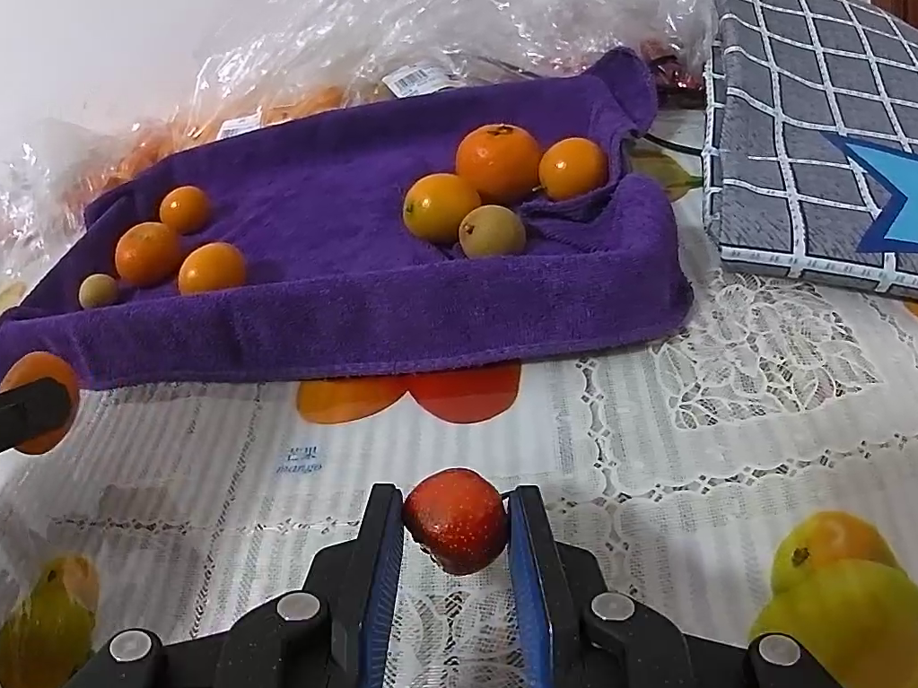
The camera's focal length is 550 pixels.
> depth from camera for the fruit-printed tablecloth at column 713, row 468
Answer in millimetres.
Roughly 145 millimetres.
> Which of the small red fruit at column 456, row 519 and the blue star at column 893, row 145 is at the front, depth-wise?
The small red fruit.
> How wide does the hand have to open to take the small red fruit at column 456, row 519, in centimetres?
Roughly 2.3 centimetres.
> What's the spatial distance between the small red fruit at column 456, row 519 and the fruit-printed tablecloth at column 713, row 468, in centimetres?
Roughly 8.2 centimetres.
